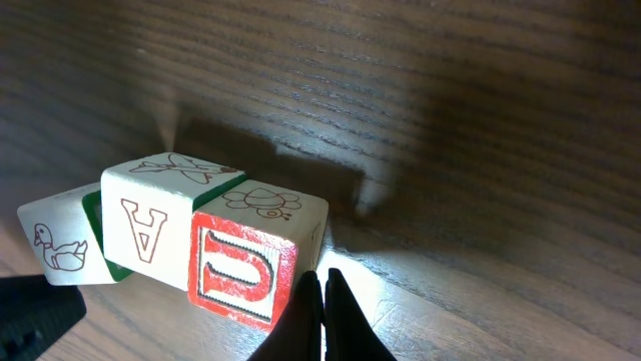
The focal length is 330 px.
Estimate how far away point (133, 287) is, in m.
0.141
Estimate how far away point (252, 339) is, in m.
0.129
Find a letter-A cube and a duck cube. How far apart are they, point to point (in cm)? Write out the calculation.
Letter-A cube: pixel (158, 186), depth ≈ 8.5 cm
Duck cube: pixel (61, 220), depth ≈ 10.0 cm
Gap across the image ≈ 3.9 cm
Depth gap = 10.0 - 8.5 = 1.5 cm
Straight-line distance = √(gap across the image² + depth gap²) = √(3.9² + 1.5²) = 4.2 cm
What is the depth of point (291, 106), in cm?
9.9
